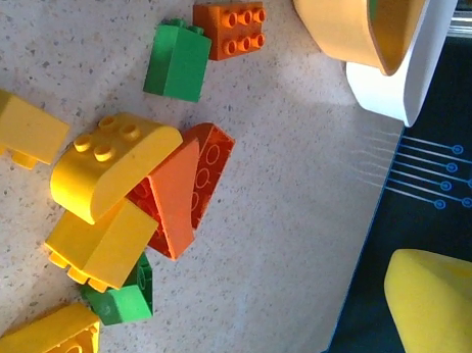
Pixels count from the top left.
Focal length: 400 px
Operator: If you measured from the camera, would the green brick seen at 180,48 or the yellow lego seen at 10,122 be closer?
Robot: the yellow lego
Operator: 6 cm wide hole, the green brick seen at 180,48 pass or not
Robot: yes
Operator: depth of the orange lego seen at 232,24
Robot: 23.2 cm
